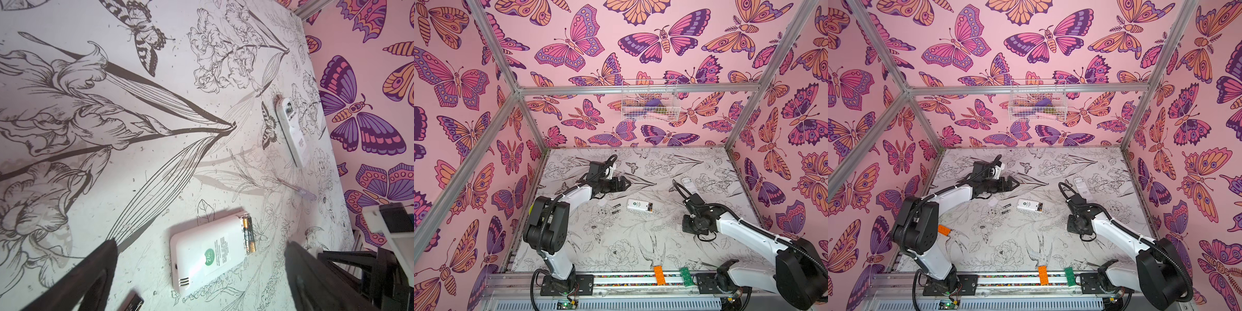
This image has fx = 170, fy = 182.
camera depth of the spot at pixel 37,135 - 0.129 metres
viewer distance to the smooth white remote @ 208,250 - 0.195 metres
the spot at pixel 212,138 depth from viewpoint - 0.247 metres
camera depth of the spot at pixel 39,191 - 0.126 metres
